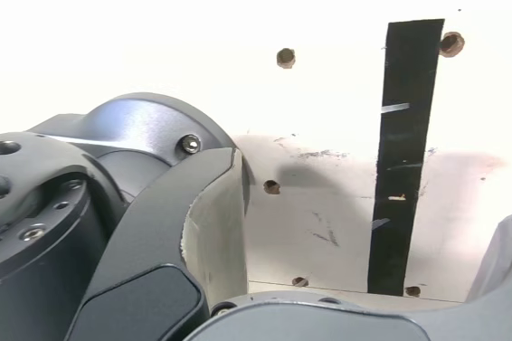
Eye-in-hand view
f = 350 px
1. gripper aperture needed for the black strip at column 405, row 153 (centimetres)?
2.0 cm
